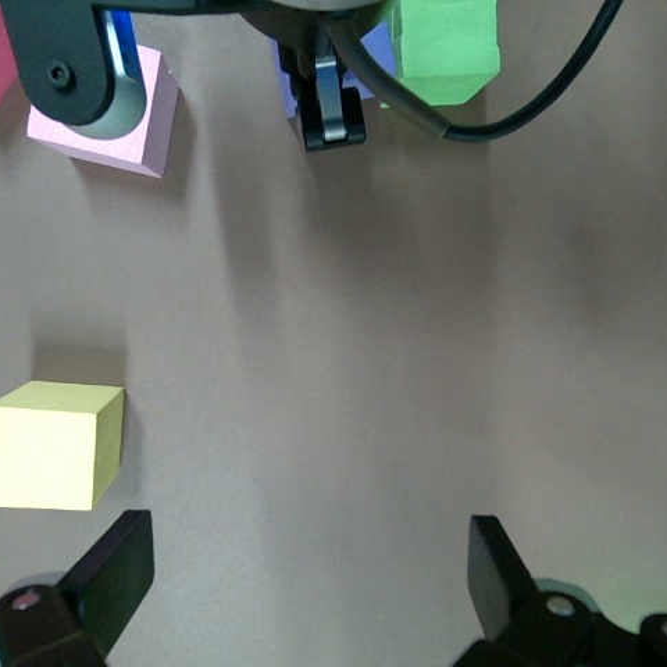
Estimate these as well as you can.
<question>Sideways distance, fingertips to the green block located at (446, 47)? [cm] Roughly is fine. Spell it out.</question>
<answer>right seven centimetres</answer>
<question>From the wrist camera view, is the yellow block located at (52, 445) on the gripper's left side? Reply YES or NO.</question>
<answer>YES</answer>
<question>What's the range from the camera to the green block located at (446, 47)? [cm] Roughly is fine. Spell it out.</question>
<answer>thirty-one centimetres</answer>
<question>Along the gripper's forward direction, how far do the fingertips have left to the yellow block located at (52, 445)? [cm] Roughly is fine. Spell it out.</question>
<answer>fourteen centimetres</answer>
